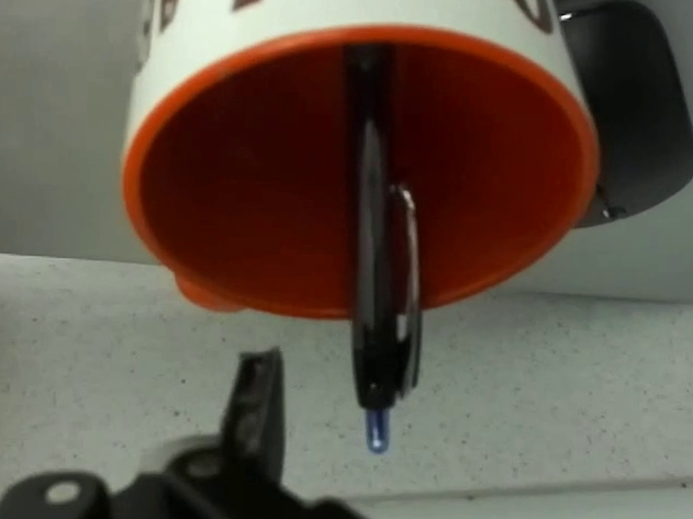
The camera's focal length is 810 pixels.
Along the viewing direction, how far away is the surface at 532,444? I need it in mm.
The surface at 532,444 appears at a camera distance of 347 millimeters.
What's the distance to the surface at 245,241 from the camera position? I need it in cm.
The camera sees the surface at 245,241 at a depth of 16.8 centimeters.
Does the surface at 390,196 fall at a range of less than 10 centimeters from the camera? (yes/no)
no
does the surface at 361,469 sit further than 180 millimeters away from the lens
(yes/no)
yes
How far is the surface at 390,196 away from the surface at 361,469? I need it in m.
The Euclidean distance from the surface at 390,196 to the surface at 361,469 measures 0.209 meters.
